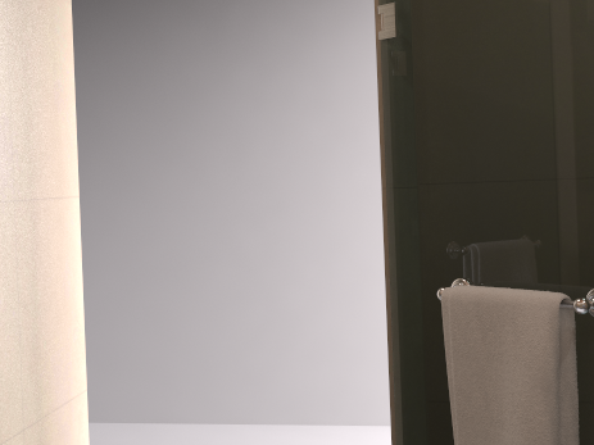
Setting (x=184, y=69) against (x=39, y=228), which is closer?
(x=39, y=228)

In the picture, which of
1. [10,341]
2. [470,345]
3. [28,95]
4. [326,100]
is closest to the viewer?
[470,345]

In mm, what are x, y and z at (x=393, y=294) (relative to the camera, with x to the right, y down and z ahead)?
(461, 348, 5651)

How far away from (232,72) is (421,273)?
4.41 feet

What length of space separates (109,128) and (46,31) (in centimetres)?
227

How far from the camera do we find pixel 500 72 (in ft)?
19.0

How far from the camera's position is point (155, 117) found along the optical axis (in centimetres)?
561

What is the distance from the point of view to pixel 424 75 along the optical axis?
19.7 ft

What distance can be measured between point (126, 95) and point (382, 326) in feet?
5.54

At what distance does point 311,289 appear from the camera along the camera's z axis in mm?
5564

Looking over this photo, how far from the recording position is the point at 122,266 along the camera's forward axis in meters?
5.66

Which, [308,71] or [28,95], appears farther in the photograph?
[308,71]

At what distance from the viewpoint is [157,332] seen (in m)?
5.66

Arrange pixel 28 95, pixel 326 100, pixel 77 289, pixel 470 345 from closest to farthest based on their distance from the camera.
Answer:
1. pixel 470 345
2. pixel 28 95
3. pixel 77 289
4. pixel 326 100

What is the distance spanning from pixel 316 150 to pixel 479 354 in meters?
3.18

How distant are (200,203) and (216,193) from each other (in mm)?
93

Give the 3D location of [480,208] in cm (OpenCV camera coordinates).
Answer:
(89, -7, 575)

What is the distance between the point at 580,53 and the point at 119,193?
2311 millimetres

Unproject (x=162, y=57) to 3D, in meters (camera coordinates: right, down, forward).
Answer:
(-0.67, -0.82, 5.60)

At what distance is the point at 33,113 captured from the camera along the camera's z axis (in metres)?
3.25

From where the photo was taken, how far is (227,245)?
5597 mm

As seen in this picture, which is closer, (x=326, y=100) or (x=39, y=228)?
(x=39, y=228)

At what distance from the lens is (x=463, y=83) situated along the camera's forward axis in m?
5.88
